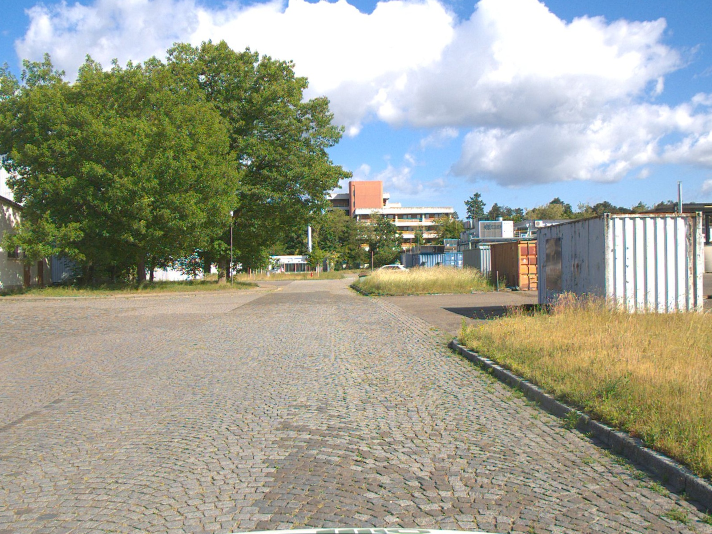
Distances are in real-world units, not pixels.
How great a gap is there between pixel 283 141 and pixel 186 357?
40437 mm

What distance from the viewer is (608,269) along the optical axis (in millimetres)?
18055

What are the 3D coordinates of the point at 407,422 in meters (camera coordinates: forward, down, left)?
(7.20, 1.47, -0.51)

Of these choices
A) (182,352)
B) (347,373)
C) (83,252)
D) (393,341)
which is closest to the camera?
(347,373)

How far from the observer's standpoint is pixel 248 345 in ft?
47.0

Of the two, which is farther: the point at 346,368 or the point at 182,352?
the point at 182,352

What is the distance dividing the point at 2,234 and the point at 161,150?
10.8 meters

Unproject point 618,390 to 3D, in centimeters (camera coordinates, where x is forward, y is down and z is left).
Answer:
(749, 122, -270)

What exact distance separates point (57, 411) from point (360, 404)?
3.42 meters

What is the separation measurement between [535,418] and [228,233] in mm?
49021

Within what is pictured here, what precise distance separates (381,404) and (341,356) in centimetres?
428

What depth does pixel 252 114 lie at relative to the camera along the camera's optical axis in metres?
51.4

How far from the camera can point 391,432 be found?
22.1ft

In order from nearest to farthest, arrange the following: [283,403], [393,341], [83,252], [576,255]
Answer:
1. [283,403]
2. [393,341]
3. [576,255]
4. [83,252]

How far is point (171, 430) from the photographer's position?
6.82 meters

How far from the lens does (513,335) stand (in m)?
13.0

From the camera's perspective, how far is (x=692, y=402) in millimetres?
6444

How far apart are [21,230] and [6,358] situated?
33776mm

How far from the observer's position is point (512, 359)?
10.6 meters

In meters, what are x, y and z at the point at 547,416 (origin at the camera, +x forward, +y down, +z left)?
(7.72, 1.52, -2.04)

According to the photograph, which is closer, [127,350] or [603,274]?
[127,350]

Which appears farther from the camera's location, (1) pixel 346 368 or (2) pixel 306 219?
(2) pixel 306 219

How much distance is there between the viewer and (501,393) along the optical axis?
9132mm
